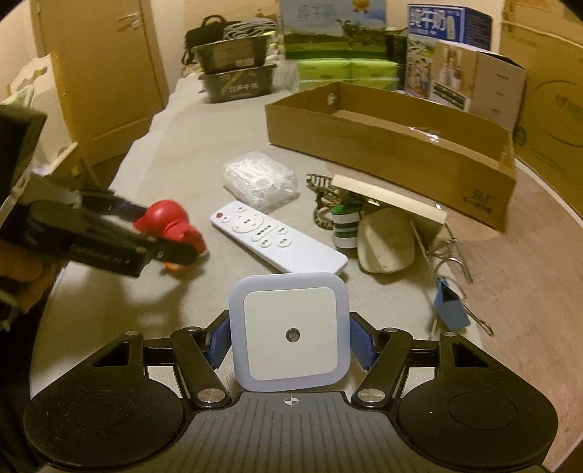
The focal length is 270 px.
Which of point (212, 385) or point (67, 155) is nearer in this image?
point (212, 385)

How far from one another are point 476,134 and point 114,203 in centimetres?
51.0

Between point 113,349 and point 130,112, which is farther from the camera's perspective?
point 130,112

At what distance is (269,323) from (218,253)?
144mm

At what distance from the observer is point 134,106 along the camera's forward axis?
143.8 centimetres

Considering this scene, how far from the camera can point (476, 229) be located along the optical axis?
0.242 meters

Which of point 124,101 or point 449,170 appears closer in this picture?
point 449,170

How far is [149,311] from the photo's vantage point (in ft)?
0.654

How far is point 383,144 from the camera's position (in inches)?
10.75

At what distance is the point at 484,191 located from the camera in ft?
0.738

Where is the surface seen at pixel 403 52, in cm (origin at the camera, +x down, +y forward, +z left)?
(-54.6, 54.9, -30.6)

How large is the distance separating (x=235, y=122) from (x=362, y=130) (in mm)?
297

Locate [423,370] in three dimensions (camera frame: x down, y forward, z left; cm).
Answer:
(7.2, 14.1, -8.1)

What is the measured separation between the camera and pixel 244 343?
0.109 metres

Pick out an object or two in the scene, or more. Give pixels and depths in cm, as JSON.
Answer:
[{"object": "square white night light", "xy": [290, 333], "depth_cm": 11.3}, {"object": "blue binder clip", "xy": [452, 309], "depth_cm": 15.6}]

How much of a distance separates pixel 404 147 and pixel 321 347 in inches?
9.34

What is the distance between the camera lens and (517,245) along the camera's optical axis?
0.727 feet

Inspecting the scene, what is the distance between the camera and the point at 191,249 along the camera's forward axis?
201mm
